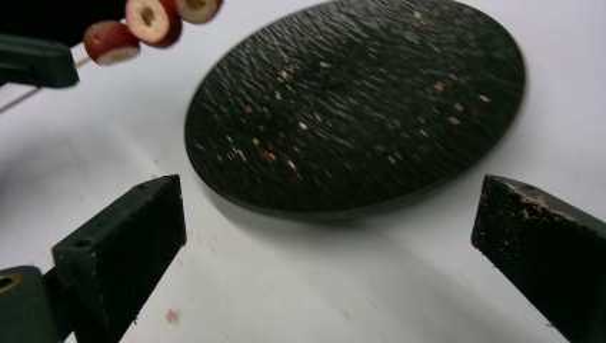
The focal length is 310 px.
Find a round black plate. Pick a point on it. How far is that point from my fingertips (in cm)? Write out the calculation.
Where the fingertips would meet: at (327, 189), depth ≈ 11.2 cm
Round black plate: at (356, 103), depth ≈ 19.8 cm
Ahead = object depth - fingertip depth = 19.8 - 11.2 = 8.6 cm
Right of the fingertips ≈ 2.6 cm
Down from the fingertips ≈ -5.0 cm
Distance = sqrt(ahead^2 + right^2 + down^2) = sqrt(8.6^2 + 2.6^2 + (-5.0)^2) = 10.3 cm
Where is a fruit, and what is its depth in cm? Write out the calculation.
Position in the image: (112, 46)
Edge pixels: (86, 48), (131, 35)
Apparent size = sqrt((131 - 86)^2 + (48 - 35)^2) = 47 px
Actual size ≈ 2.6 cm
Depth = focal length * actual size / apparent size = 310 * 2.6 / 47 = 17.1 cm
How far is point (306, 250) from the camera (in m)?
0.15
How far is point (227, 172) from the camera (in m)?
0.18
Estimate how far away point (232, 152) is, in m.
0.19
